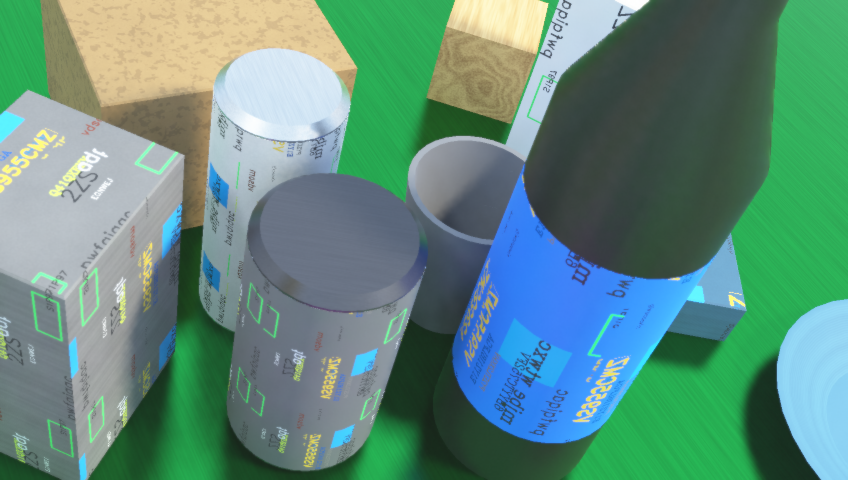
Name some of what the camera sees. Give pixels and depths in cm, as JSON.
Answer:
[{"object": "cube", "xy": [487, 55], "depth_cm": 57.9}]

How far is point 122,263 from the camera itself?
34.7 centimetres

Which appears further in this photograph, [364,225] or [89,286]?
[364,225]

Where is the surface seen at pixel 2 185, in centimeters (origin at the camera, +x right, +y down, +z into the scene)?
(-14.1, -1.8, 33.5)

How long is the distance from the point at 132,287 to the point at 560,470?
203 mm

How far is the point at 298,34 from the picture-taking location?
18.81 inches

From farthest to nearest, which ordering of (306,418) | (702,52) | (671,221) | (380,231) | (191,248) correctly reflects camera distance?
(191,248) > (306,418) > (380,231) > (671,221) > (702,52)

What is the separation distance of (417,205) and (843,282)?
28.8 cm

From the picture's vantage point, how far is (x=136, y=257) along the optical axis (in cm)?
35.8

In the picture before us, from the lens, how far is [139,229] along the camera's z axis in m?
0.35

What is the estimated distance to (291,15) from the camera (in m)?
0.49

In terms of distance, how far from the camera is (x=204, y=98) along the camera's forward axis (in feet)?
1.45

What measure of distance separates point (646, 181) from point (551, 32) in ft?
0.52

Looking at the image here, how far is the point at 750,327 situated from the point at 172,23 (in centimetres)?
33.7

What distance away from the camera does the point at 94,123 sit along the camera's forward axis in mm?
363

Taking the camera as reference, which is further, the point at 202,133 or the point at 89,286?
the point at 202,133

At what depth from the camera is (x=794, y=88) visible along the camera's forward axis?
0.70 metres

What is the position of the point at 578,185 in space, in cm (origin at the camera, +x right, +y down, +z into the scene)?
(5.0, -1.8, 32.3)
